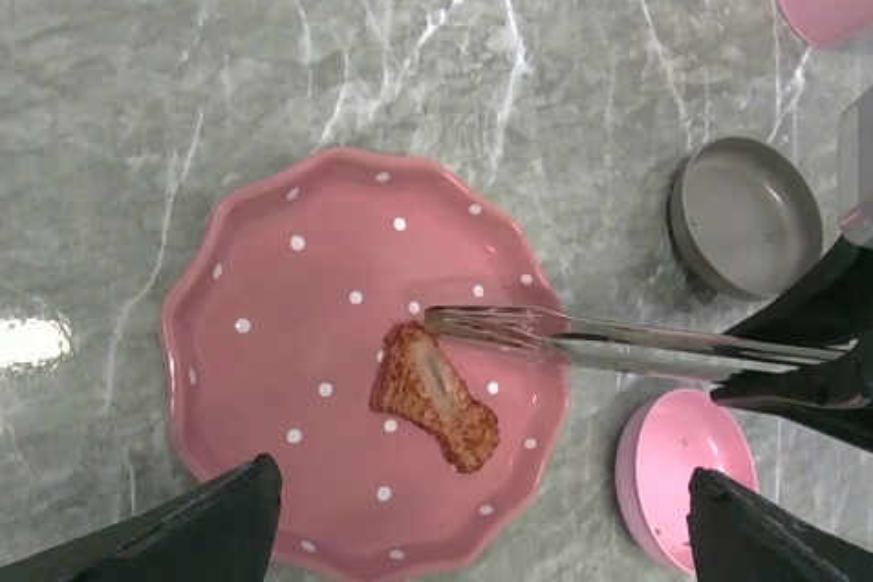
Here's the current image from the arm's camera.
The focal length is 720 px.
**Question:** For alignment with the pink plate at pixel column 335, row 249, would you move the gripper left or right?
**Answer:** left

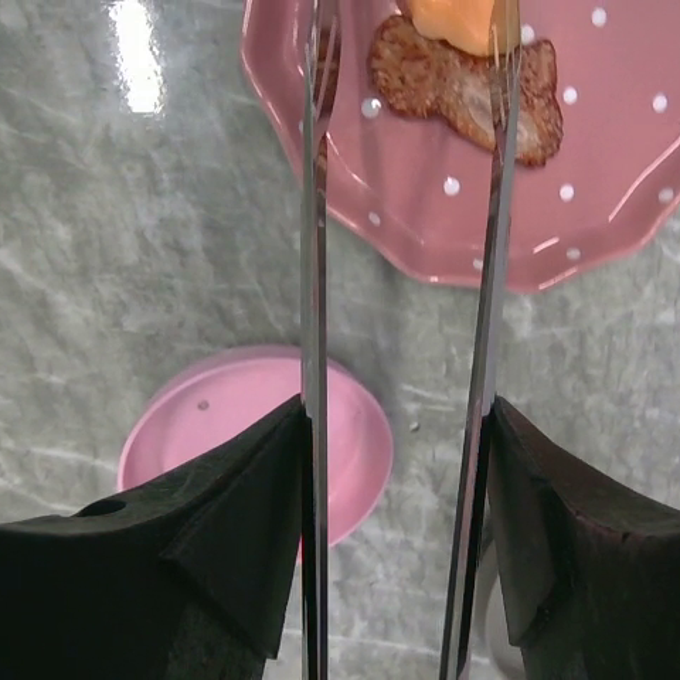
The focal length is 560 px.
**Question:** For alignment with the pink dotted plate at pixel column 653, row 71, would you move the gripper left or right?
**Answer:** right

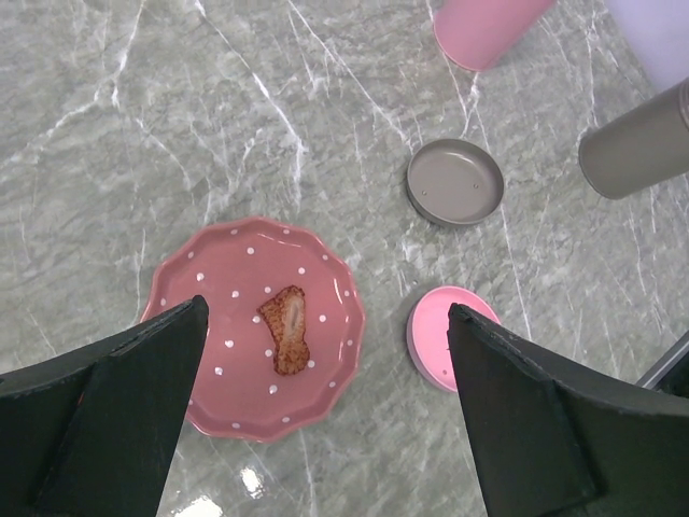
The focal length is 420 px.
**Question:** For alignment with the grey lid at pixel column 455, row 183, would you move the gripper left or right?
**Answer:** right

